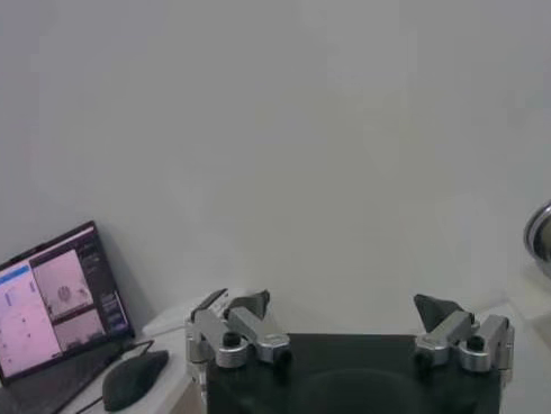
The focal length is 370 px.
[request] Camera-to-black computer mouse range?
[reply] roughly 471 mm
